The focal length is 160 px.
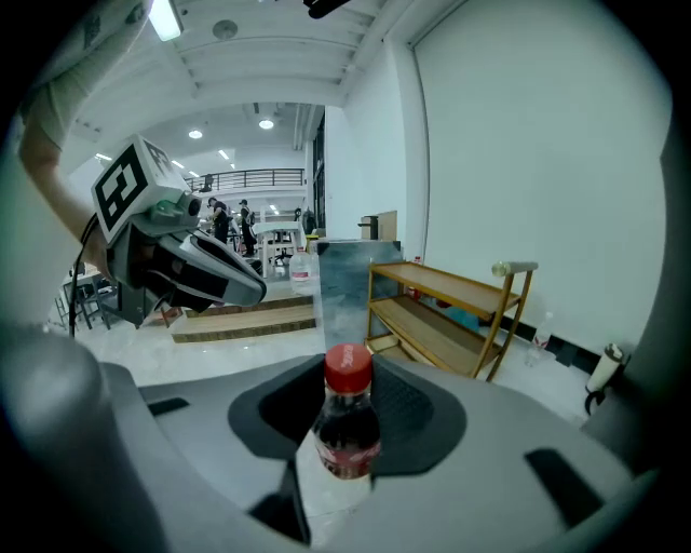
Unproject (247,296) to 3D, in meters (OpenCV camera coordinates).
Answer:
(-0.098, 0.018, 0.142)

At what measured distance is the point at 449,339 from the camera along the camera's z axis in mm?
589

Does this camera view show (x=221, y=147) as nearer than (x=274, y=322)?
No

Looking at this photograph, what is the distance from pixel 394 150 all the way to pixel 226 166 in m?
8.601

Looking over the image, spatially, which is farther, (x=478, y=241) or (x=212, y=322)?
(x=212, y=322)

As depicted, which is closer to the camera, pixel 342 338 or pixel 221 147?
pixel 342 338

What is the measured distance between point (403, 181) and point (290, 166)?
312.46 inches

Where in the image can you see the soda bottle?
[346,437]

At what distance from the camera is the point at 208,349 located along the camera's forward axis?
3.579ft

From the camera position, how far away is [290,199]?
23.480 ft

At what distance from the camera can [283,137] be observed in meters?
5.736

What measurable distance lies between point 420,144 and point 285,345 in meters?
1.823

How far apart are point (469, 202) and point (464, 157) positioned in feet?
0.875

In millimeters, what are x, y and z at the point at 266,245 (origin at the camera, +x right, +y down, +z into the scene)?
(-1190, -455, 2163)

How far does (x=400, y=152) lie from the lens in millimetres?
906

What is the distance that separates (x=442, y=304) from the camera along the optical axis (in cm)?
98.6

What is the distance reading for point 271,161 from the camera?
6.216 m

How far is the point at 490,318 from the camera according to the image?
319mm
